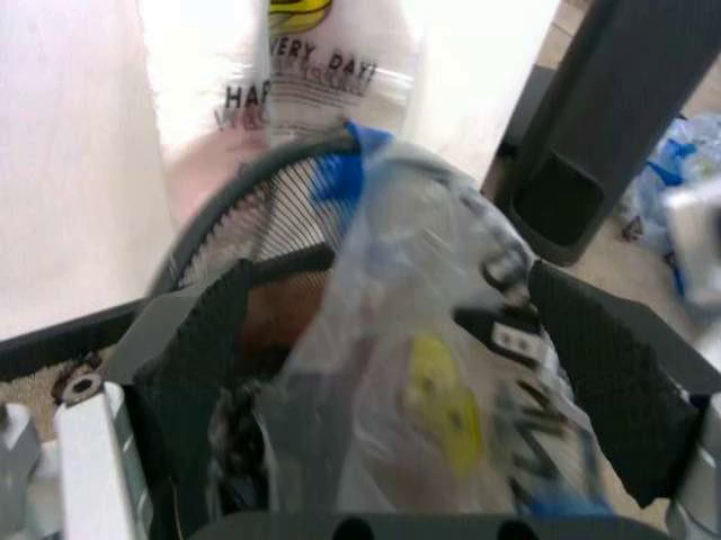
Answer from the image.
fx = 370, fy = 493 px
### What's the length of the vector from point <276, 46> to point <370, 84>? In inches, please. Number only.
4.1

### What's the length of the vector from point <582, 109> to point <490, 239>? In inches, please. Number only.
24.9

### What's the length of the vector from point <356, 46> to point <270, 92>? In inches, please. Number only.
4.2

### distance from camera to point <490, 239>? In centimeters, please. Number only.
21.2

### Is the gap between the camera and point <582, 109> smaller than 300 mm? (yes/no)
no

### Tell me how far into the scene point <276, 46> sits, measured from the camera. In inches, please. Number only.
14.7

